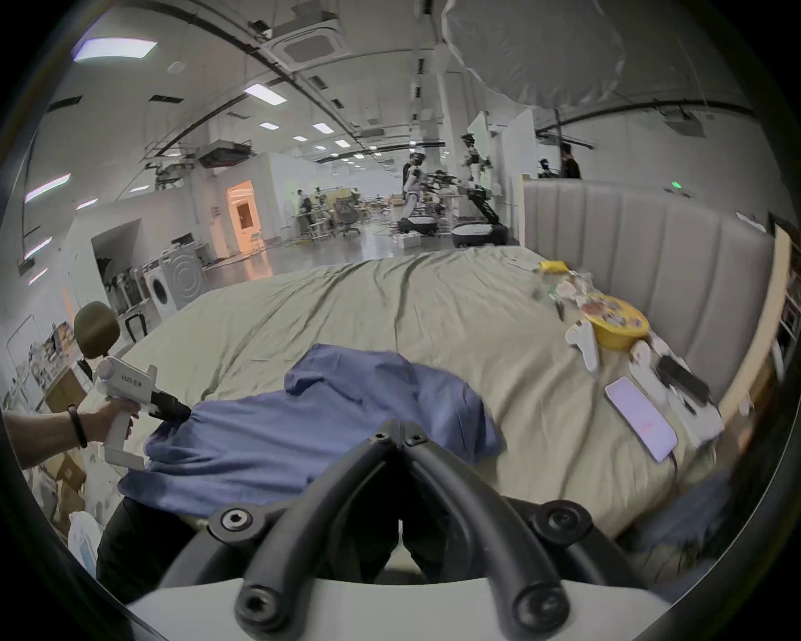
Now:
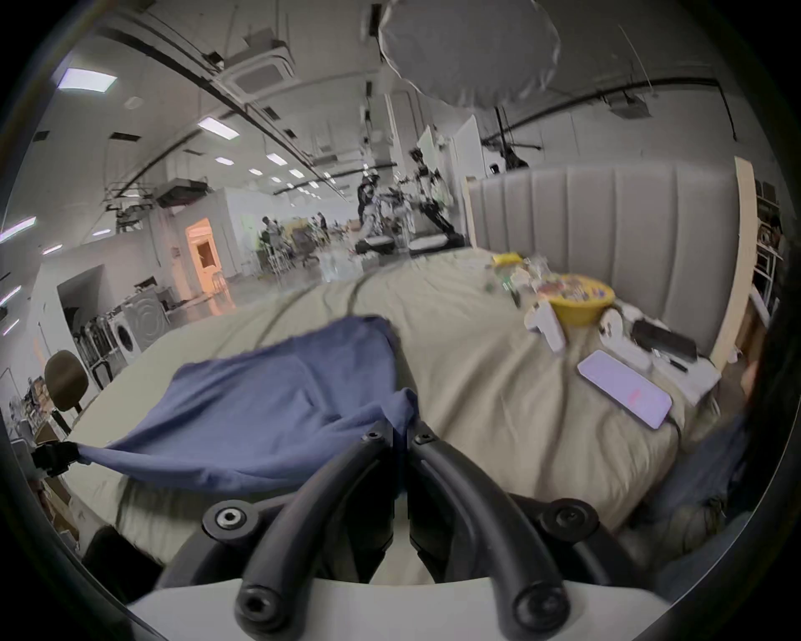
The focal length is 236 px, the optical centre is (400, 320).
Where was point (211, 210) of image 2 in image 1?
[254, 173]
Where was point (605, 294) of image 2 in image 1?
[641, 324]
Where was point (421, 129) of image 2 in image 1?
[472, 112]
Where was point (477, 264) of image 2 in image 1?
[525, 266]
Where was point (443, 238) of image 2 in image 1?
[488, 228]
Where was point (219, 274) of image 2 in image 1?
[258, 235]
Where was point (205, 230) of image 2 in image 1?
[247, 191]
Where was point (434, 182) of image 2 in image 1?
[484, 170]
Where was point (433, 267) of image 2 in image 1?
[482, 262]
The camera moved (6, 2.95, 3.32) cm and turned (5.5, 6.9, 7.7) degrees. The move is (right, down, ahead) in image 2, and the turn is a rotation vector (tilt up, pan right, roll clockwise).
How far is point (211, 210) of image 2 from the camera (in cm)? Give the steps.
Match in image 1: (254, 173)
Lens distortion: too large to triangulate
Depth by eye ~ 520.0 cm
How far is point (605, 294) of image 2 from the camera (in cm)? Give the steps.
Match in image 1: (641, 324)
Lens distortion: too large to triangulate
Depth by eye ~ 36.8 cm
